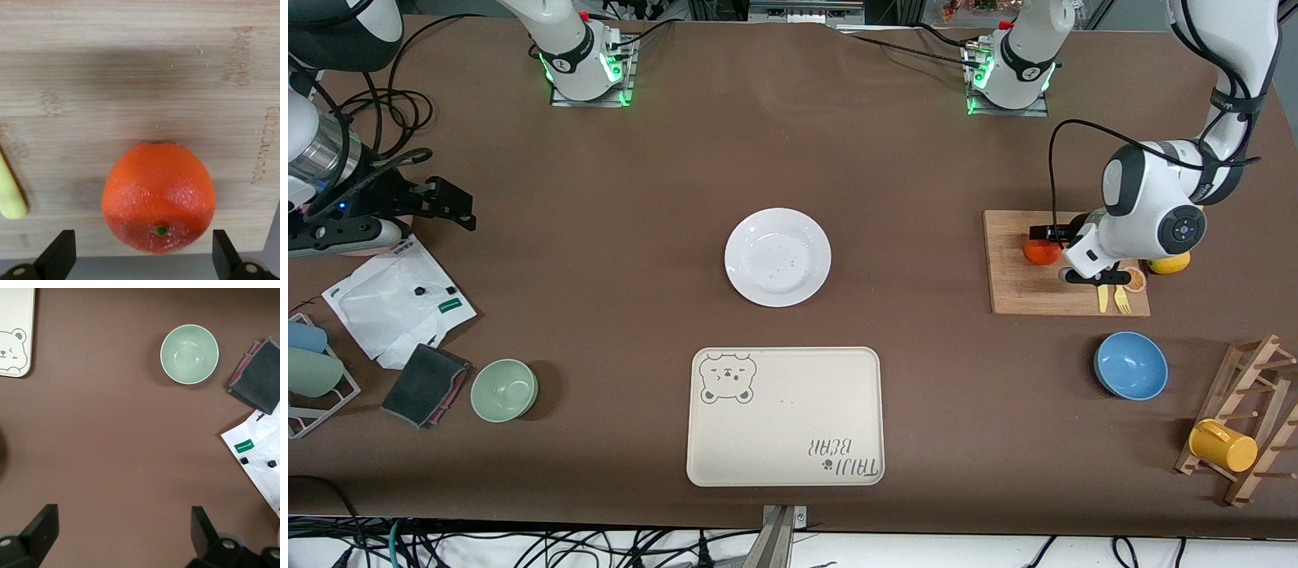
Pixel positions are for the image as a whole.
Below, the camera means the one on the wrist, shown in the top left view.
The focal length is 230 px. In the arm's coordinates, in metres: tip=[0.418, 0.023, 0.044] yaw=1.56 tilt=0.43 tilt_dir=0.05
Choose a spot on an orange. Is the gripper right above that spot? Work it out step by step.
Orange: at (158, 197)
Going straight down, the gripper lands at: (145, 199)
Offset right in the image ≈ 0.010 m
Offset up in the image ≈ 0.048 m
Image right, in the arm's axes = (cos(yaw), sin(yaw)) = (cos(1.56), sin(1.56)) = (0.011, 1.000)
Image up, in the arm's axes = (-sin(yaw), cos(yaw)) = (-1.000, 0.011)
Move = offset right × image right + offset up × image up = 0.010 × (0.011, 1.000) + 0.048 × (-1.000, 0.011) = (-0.048, 0.011) m
Goal = tip + move = (0.418, 0.023) + (-0.048, 0.011) = (0.370, 0.034) m
Length of the move = √((-0.048)² + 0.011²) = 0.049 m
Lined up (within 0.02 m)? 0.049 ≥ 0.02, so no
